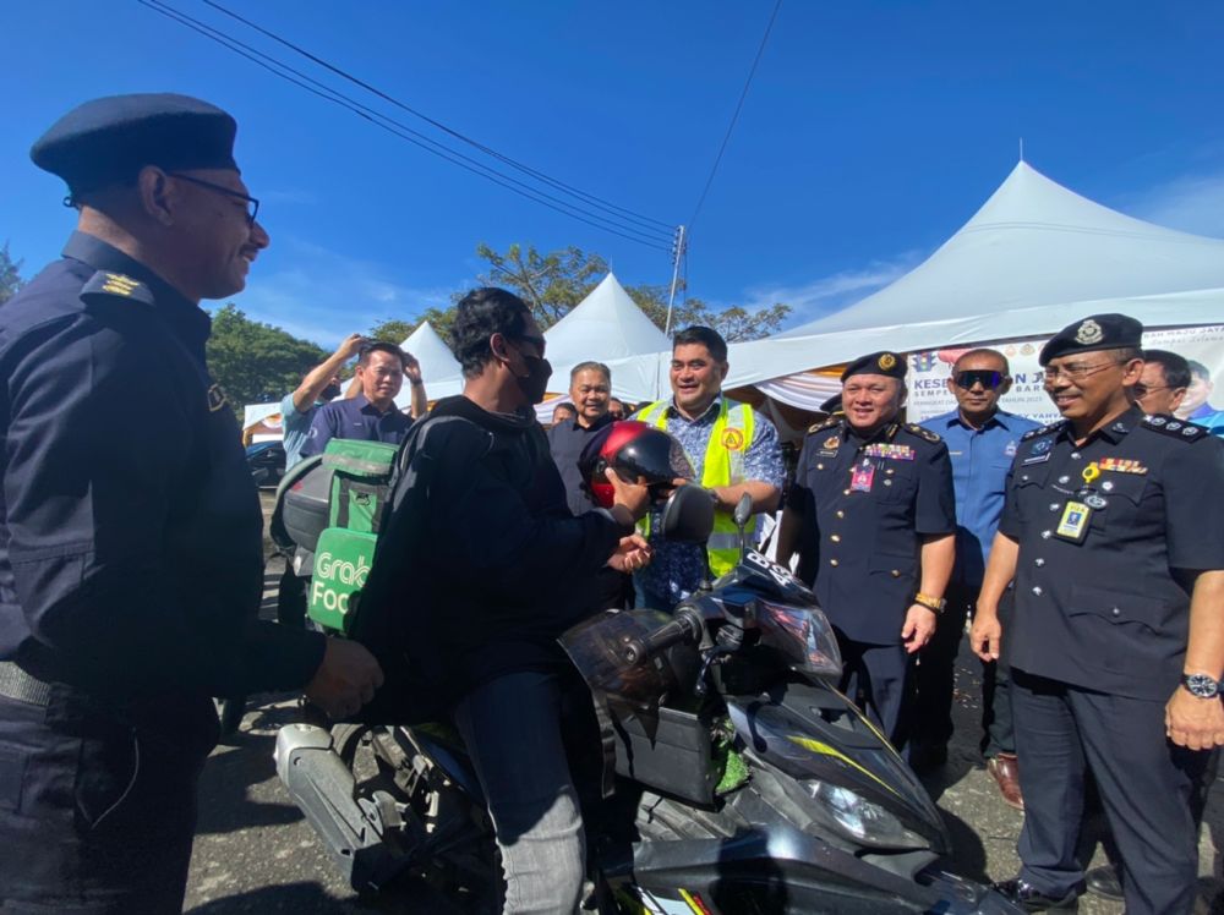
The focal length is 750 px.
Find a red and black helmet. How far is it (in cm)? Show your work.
Position in the image: (632, 458)
Endpoints: (578, 465), (683, 453)
Size in the image = sqrt((683 - 578)^2 + (465 - 453)^2) = 106 px
Physical size ≈ 23.4 cm
Distance from the camera = focal length * physical size / size in the image = 750 * 23.4 / 106 = 165.6 cm
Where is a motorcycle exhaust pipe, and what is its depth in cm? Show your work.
Position in the image: (333, 805)
Endpoints: (287, 726), (380, 887)
Size in the image = sqrt((380 - 287)^2 + (887 - 726)^2) = 186 px
Physical size ≈ 47.6 cm
Distance from the camera = focal length * physical size / size in the image = 750 * 47.6 / 186 = 191.9 cm
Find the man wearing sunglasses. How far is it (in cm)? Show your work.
Position in the image: (976, 532)
Endpoints: (983, 349), (1005, 800)
Size in the image = sqrt((1005 - 983)^2 + (800 - 349)^2) = 452 px
Physical size ≈ 187.5 cm
Distance from the camera = focal length * physical size / size in the image = 750 * 187.5 / 452 = 311.1 cm
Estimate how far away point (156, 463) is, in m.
1.154
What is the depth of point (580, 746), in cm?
171.4
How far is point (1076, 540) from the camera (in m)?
1.936
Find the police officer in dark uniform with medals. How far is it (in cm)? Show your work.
Position in the image: (874, 532)
Endpoints: (867, 356), (896, 741)
Size in the image = sqrt((896 - 867)^2 + (741 - 356)^2) = 386 px
Physical size ≈ 126.6 cm
Distance from the camera = focal length * physical size / size in the image = 750 * 126.6 / 386 = 246.0 cm
